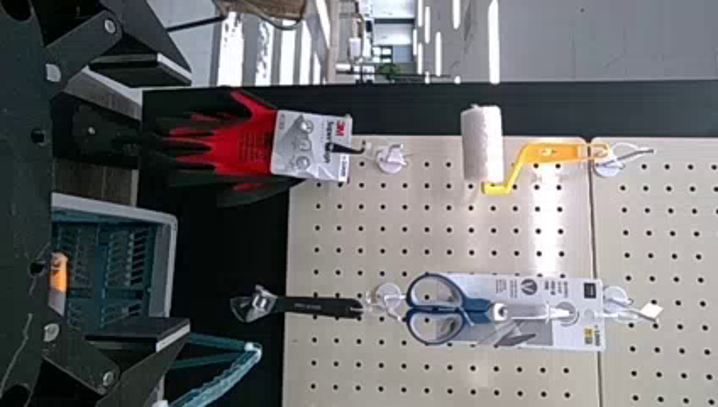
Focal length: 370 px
Question: If I drew a straight line from point <329, 126> to the white sleeve at <483, 143>, how long would it be?
a) 35.3cm
b) 73.7cm
c) 153.5cm
d) 17.0cm
Answer: d)

Question: Checking: how far is point <254, 104> from my camera right now?
a) 28.6cm
b) 42.0cm
Answer: b)

Question: Which is at a greater distance from the camera, point <237, 385> or the white sleeve at <483, 143>?
a) the white sleeve at <483, 143>
b) point <237, 385>
Answer: b)

Question: How far does point <436, 379> lie from the point of view of this shot?
a) 75.2cm
b) 46.1cm
Answer: b)

Question: Report the depth value at point <639, 133>.
a) 16.2cm
b) 9.1cm
c) 28.8cm
d) 51.3cm
Answer: d)

Question: Can you estimate how far point <254, 104> is from point <237, 385>?
a) 10.1cm
b) 36.8cm
c) 19.3cm
Answer: b)

Question: Point <498, 207> and point <329, 126>: which one is nearer to the camera?
a) point <329, 126>
b) point <498, 207>
Answer: a)

